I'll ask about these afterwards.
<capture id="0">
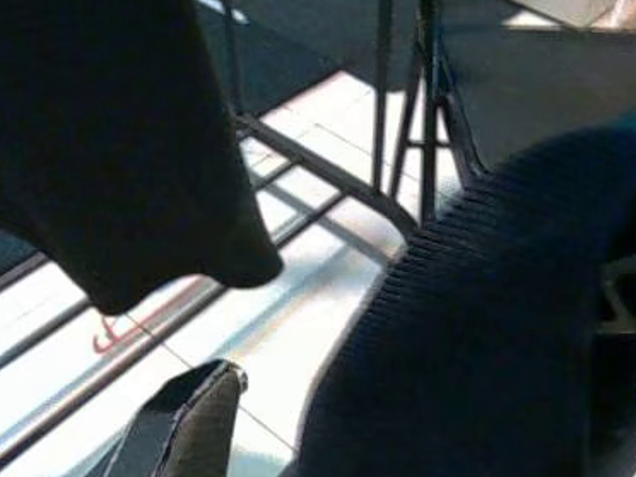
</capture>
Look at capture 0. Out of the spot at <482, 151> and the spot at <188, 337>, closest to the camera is the spot at <482, 151>.
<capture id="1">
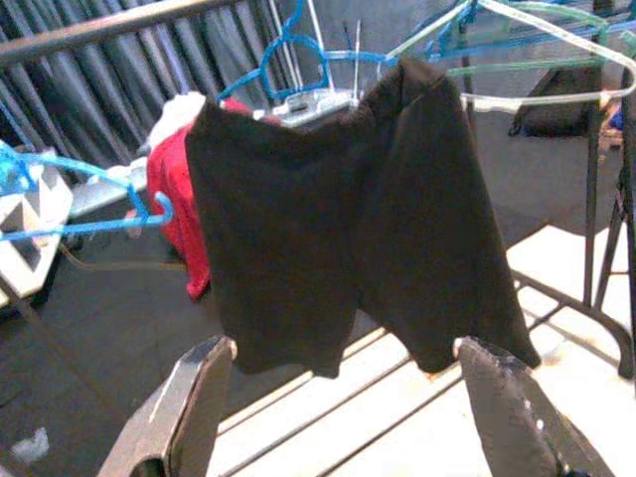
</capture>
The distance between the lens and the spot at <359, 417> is 0.87 metres.
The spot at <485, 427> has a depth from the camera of 0.10 metres.
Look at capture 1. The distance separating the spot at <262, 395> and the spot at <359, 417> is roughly 0.24 metres.
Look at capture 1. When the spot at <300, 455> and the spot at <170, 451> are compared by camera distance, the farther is the spot at <300, 455>.
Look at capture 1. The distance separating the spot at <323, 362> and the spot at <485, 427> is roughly 0.51 metres.
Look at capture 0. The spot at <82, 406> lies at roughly 0.90 metres from the camera.
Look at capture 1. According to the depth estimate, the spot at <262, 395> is 0.96 metres from the camera.
